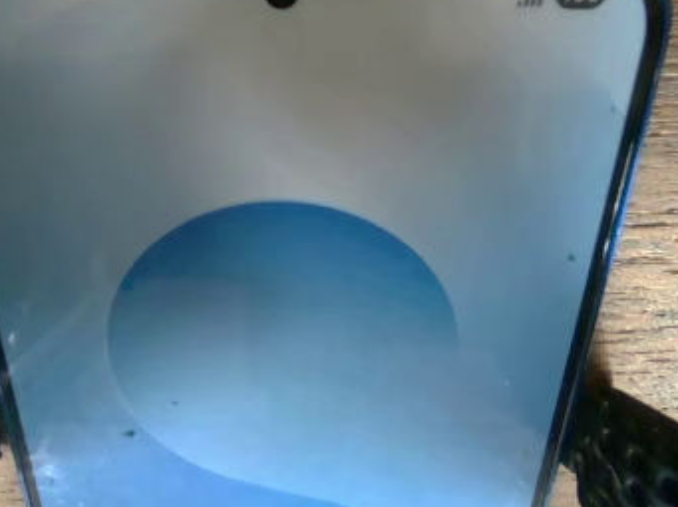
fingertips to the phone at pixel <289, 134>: 4.7 cm
